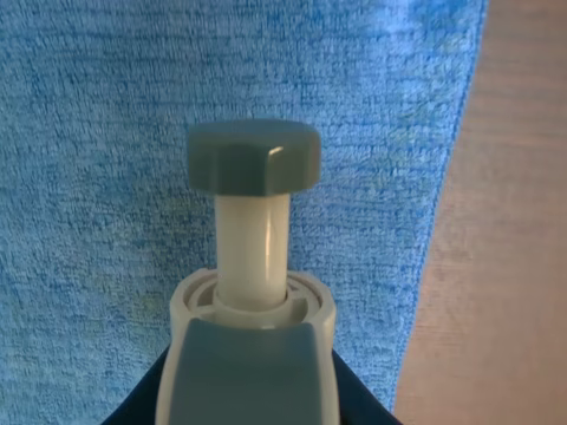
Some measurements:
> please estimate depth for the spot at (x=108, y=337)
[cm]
15.3
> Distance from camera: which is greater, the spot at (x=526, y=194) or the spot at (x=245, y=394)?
spot at (x=526, y=194)
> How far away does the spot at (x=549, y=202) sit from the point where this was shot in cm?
15.1
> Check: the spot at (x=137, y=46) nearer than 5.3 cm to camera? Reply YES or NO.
NO.
